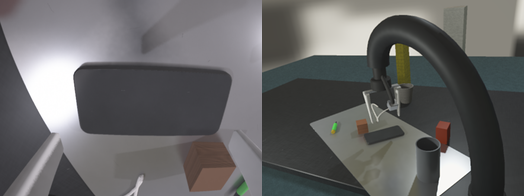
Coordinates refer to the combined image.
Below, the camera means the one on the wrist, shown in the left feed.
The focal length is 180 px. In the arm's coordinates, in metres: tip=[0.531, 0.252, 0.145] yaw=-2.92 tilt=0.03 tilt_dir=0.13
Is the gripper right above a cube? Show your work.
Cube: pixel (208, 166)
Spot straight below the gripper: (144, 90)
Gap right in the image ≈ 0.067 m
Gap up in the image ≈ -0.068 m
Image right, in the arm's axes = (cos(yaw), sin(yaw)) = (cos(-2.92), sin(-2.92)) = (-0.976, -0.220)
Image up, in the arm's axes = (-sin(yaw), cos(yaw)) = (0.220, -0.976)
Move = gap right * image right + gap up * image up = 0.067 * (-0.976, -0.220) + (-0.068) * (0.220, -0.976) = (-0.080, 0.052) m
Goal = tip + move = (0.531, 0.252) + (-0.080, 0.052) = (0.451, 0.304) m
Length of the move = sqrt((-0.080)^2 + 0.052^2) = 0.095 m
Lined up (within 0.02 m)? 0.095 >= 0.02, so no
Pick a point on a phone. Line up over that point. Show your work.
Phone: pixel (150, 100)
Spot straight below the gripper: (144, 90)
Gap right in the image ≈ 0.006 m
Gap up in the image ≈ -0.010 m
Image right, in the arm's axes = (cos(yaw), sin(yaw)) = (cos(-2.92), sin(-2.92)) = (-0.976, -0.220)
Image up, in the arm's axes = (-sin(yaw), cos(yaw)) = (0.220, -0.976)
Move = gap right * image right + gap up * image up = 0.006 * (-0.976, -0.220) + (-0.010) * (0.220, -0.976) = (-0.008, 0.008) m
Goal = tip + move = (0.531, 0.252) + (-0.008, 0.008) = (0.523, 0.260) m
Length of the move = sqrt((-0.008)^2 + 0.008^2) = 0.011 m
Lined up before moving (within 0.02 m)? 0.011 < 0.02, so yes
